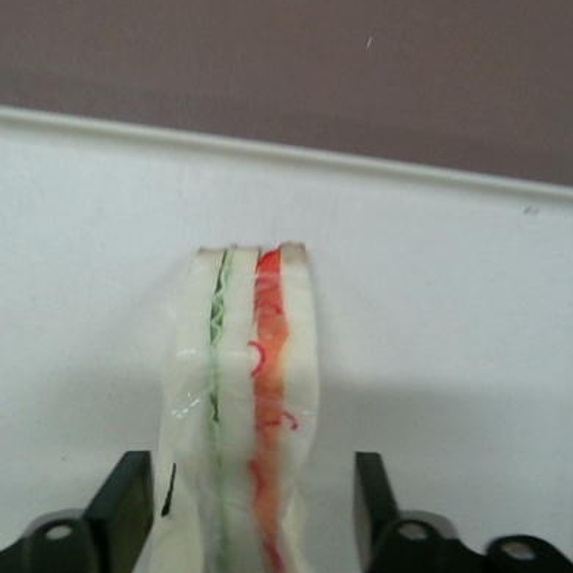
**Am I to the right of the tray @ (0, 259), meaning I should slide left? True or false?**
True.

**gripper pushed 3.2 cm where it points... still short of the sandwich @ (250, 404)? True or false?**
False.

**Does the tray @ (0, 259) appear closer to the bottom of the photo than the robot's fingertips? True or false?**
False.

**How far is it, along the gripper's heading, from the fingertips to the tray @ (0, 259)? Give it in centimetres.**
About 7.5 cm.

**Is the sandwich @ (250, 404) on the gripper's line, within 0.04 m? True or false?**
True.

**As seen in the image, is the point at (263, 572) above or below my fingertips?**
Below.

